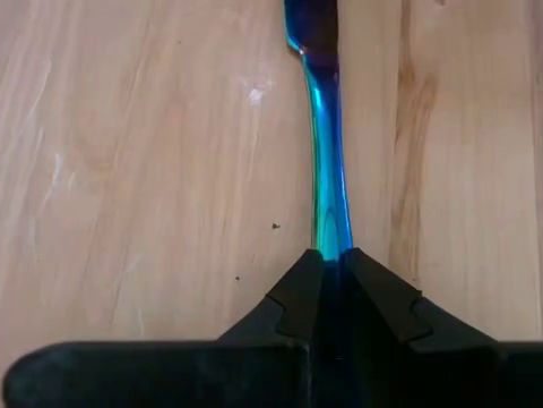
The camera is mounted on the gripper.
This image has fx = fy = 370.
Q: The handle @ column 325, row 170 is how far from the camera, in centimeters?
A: About 8.9 centimeters
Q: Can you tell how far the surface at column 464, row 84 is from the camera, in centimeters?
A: About 9.6 centimeters
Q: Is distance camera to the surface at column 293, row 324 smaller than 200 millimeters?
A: Yes
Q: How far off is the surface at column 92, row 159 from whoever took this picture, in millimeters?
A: About 103 millimeters
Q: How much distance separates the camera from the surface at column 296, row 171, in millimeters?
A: About 92 millimeters
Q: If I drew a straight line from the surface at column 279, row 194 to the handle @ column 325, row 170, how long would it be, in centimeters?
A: About 1.3 centimeters
